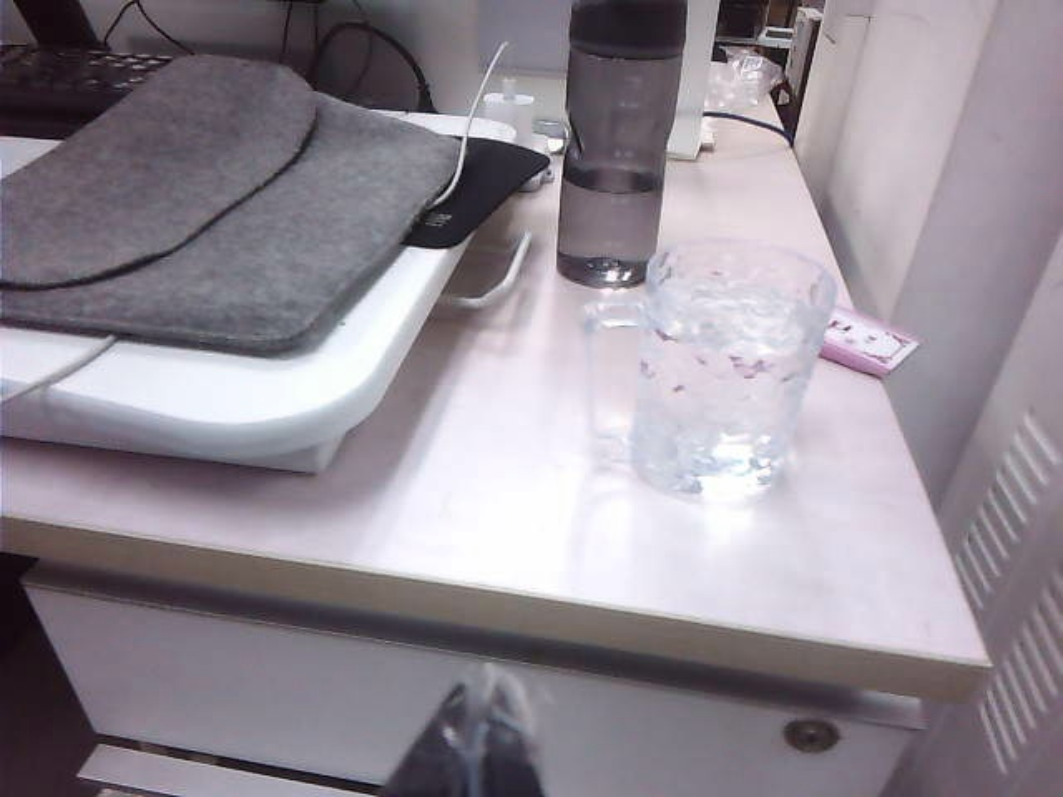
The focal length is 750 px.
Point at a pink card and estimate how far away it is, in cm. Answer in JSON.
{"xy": [871, 344], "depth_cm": 45.5}
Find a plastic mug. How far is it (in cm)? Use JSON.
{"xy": [724, 367], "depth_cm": 30.4}
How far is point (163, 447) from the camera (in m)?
0.30
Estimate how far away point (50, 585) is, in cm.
33.8
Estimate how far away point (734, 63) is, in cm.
103.8
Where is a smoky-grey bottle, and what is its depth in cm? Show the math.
Location: (620, 143)
Edges: (569, 140), (667, 145)
Span in pixels = sqrt((667 - 569)^2 + (145 - 140)^2) = 98 px
Actual span: about 6.4 cm
Distance = focal length * actual span / span in pixels = 750 * 6.4 / 98 = 49.0 cm
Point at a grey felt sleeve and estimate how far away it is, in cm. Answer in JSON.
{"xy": [216, 200], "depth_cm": 42.5}
